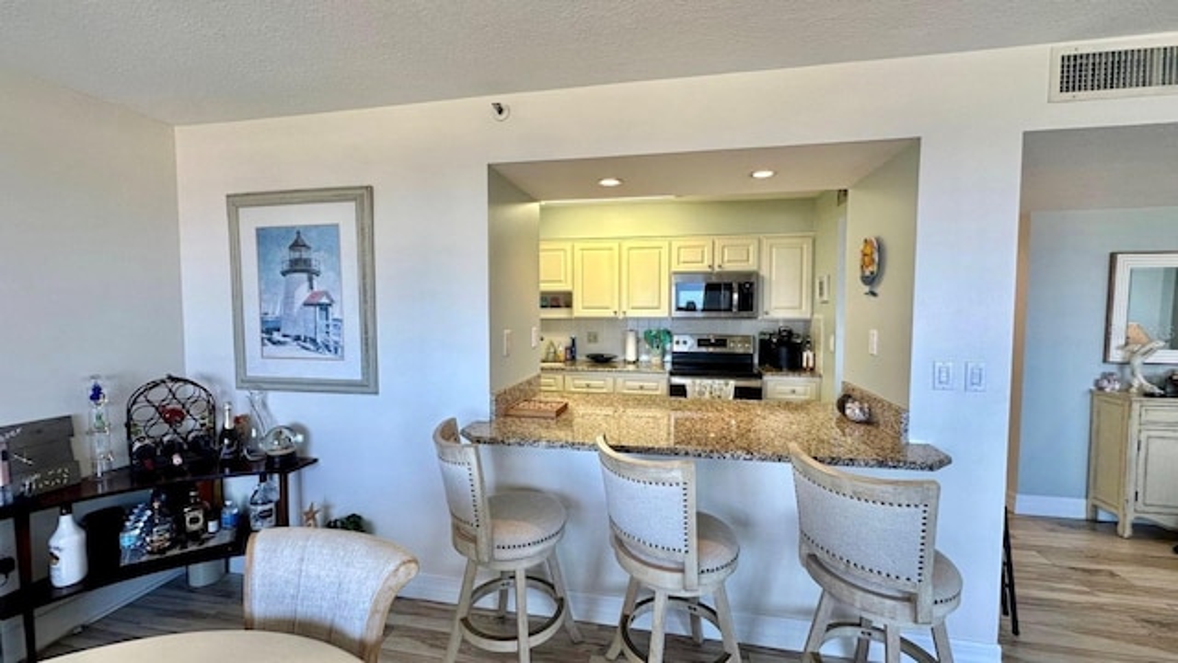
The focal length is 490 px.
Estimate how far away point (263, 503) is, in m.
2.383
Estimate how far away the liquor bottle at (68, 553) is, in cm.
195.6
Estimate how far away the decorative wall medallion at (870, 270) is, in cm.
232.2
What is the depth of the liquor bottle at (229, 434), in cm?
236.1
